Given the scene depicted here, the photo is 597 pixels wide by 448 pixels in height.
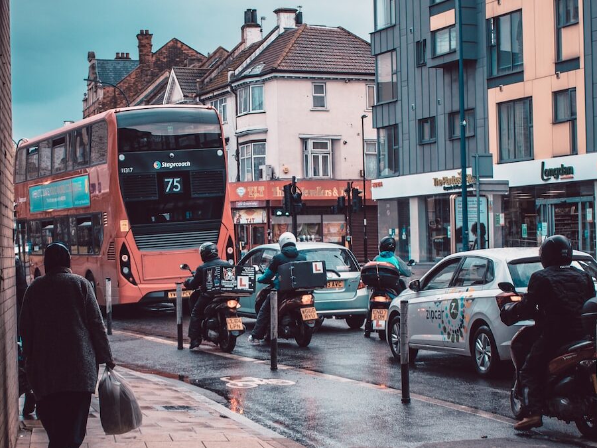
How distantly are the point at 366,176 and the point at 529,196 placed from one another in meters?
23.5

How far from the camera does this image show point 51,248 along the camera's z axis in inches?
278

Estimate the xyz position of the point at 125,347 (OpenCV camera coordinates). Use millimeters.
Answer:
(-2956, 2111, 17457)

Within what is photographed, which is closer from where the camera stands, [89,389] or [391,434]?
[89,389]

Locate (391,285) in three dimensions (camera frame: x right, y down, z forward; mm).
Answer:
(1546, 1012, 16920)

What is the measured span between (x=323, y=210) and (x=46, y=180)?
34.9 metres

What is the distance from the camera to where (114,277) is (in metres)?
23.5

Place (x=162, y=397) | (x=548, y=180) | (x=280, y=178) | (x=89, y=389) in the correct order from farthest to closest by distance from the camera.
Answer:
(x=280, y=178) → (x=548, y=180) → (x=162, y=397) → (x=89, y=389)

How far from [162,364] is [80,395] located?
317 inches

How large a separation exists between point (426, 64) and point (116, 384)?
123ft

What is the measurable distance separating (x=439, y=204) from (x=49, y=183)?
2082 cm

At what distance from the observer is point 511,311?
28.0 feet

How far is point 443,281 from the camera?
1346 centimetres

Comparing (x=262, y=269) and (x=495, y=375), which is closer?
(x=495, y=375)

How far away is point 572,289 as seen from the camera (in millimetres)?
8216

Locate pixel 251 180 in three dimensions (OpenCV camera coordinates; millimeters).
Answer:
(-2746, -2571, 59910)

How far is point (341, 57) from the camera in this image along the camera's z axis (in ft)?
201

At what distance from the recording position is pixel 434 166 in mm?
42805

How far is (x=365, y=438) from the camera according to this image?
28.9 ft

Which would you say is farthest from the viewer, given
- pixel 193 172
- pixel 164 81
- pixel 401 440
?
pixel 164 81

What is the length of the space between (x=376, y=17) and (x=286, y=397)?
3837cm

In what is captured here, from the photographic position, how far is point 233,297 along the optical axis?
1587 centimetres
